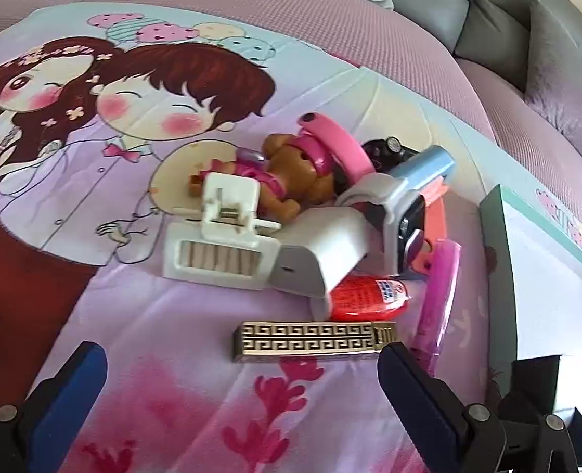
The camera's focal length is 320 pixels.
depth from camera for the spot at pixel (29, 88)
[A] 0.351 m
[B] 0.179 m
[B]
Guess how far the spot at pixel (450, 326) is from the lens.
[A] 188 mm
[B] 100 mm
[A]
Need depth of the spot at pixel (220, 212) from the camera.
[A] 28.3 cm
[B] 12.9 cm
[B]
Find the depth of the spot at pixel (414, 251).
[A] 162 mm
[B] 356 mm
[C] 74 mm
[A]
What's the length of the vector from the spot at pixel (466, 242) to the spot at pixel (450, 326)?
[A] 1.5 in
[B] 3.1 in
[B]
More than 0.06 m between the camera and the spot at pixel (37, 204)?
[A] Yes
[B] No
[A]
